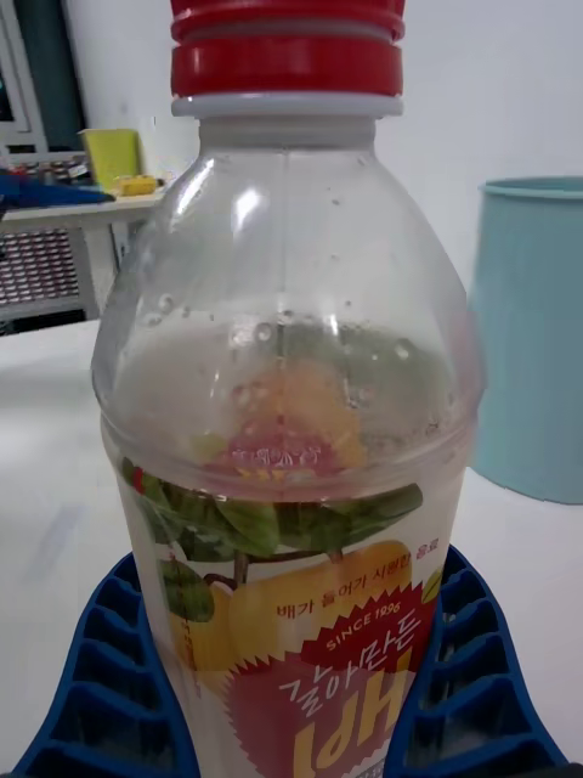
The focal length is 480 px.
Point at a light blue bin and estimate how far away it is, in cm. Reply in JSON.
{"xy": [527, 296], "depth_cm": 31.3}
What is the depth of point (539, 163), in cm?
46.2
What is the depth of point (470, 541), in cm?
33.0
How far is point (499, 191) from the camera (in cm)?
31.5
